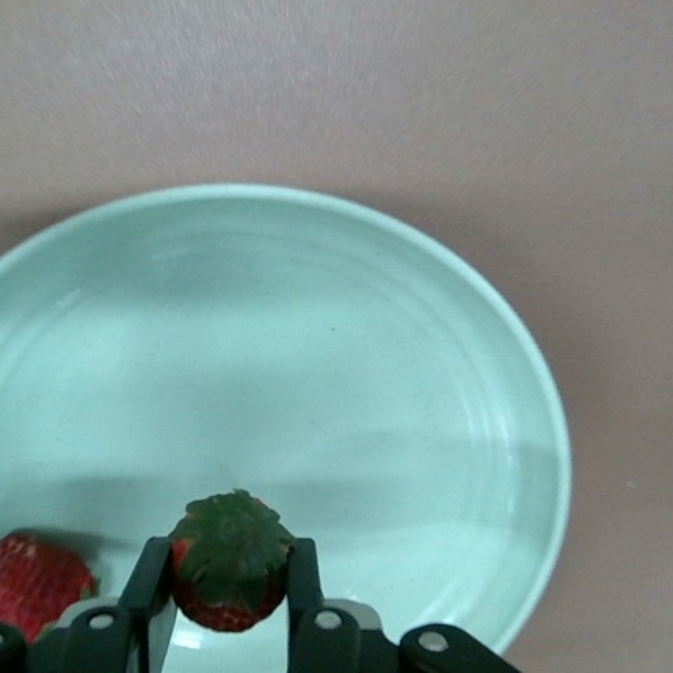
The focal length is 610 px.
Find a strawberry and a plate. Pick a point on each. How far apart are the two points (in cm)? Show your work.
Strawberry: at (232, 542), depth ≈ 14.4 cm
Plate: at (179, 345), depth ≈ 18.1 cm
Difference in the image plane ≈ 5.0 cm
Depth difference = 18.1 - 14.4 = 3.7 cm
Straight-line distance = sqrt(difference in the image plane^2 + depth difference^2) = sqrt(5.0^2 + 3.7^2) = 6.2 cm
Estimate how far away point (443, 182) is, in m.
0.175
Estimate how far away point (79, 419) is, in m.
0.186
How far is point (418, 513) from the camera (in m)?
0.204
